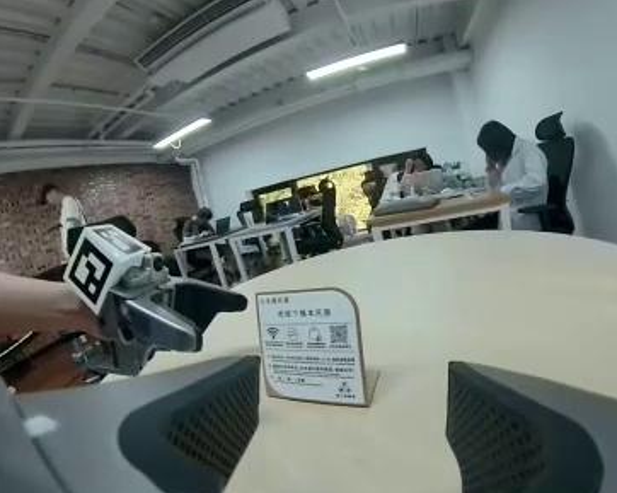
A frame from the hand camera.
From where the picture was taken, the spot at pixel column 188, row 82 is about 2.8 meters away.
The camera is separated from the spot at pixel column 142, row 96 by 2.8 meters.
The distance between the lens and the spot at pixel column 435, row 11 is 2.2 meters.
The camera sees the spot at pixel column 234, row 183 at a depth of 5.0 meters.
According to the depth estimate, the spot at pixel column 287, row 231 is 2.5 meters from the camera.
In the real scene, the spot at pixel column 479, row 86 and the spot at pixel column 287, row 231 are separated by 3.0 meters, point to point.
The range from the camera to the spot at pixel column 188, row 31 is 1.8 meters.
